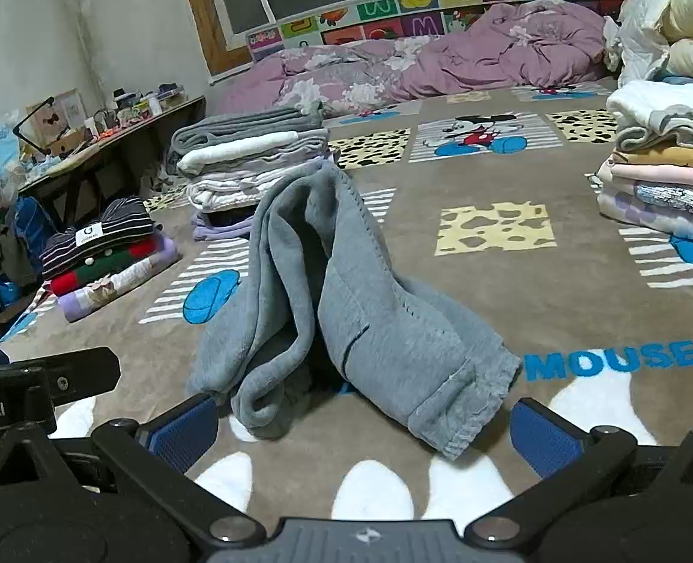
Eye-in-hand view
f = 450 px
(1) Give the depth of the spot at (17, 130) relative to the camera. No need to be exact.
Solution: 144 cm
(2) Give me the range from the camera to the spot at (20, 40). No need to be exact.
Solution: 149 cm
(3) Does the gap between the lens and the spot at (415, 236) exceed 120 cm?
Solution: nope
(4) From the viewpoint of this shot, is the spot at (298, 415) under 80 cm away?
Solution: yep
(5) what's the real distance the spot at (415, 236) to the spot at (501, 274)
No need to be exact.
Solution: 15 cm
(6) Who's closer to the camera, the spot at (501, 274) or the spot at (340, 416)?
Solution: the spot at (340, 416)
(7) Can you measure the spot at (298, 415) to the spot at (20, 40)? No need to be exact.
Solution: 231 cm
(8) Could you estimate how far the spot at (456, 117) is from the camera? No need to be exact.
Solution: 109 cm
